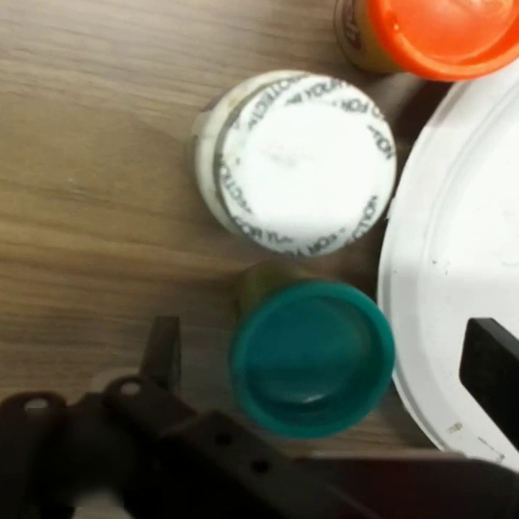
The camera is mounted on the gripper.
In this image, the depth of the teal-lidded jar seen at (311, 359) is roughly 16.3 cm.
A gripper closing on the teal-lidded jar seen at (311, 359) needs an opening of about 5.1 cm.
